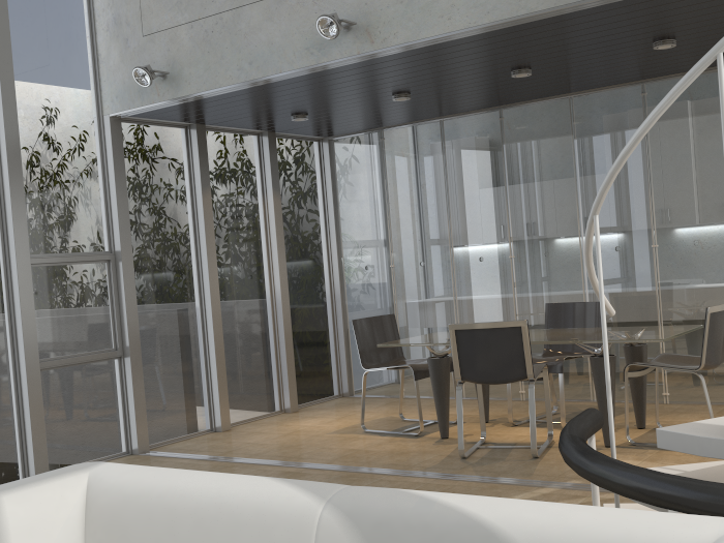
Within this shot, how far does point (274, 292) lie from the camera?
885 cm

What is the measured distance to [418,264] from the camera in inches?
352

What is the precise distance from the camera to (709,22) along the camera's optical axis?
18.4 ft

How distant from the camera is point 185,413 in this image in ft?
25.9

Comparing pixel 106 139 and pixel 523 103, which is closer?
pixel 106 139

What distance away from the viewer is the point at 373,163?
919 centimetres

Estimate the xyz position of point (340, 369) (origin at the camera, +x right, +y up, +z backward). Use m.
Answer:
(-0.22, -1.03, -9.58)

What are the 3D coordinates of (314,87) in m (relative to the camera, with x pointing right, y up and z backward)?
(-0.34, 1.36, -6.80)

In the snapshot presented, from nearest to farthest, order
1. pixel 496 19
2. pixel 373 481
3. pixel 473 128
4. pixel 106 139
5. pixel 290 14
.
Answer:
pixel 496 19
pixel 373 481
pixel 290 14
pixel 106 139
pixel 473 128

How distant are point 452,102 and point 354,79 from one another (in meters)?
1.56

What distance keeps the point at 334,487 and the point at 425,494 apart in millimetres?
322

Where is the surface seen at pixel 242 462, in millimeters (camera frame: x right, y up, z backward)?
(-862, -1384, -6666)

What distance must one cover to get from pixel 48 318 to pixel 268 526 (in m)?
4.69

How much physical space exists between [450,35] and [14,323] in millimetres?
3679

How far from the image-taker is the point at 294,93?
275 inches

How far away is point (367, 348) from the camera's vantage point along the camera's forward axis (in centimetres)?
755

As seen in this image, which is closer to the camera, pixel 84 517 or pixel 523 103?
pixel 84 517

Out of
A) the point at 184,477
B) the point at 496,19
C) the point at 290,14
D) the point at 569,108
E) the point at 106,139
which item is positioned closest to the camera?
the point at 184,477

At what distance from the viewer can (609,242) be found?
778 cm

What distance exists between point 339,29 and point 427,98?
6.68 ft

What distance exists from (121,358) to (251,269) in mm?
1708

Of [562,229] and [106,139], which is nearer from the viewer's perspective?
[106,139]

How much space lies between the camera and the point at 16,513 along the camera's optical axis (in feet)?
10.0
